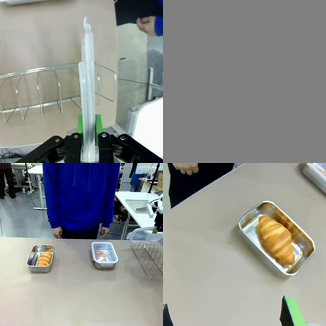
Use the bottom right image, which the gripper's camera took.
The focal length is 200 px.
How far away does pixel (167, 271) sit from the point where this was shot?

0.449 m

Distance, pixel (186, 264) to pixel (195, 230)?

0.092 m

Work out how far pixel (186, 264) is from the camera's viewpoint.

0.467 m

What depth does the camera see pixel (195, 230) at?

0.505 m

For this image, determine the depth of pixel (317, 230).

0.597 m

What's the z-distance of pixel (267, 275) from the camera?

0.504 m

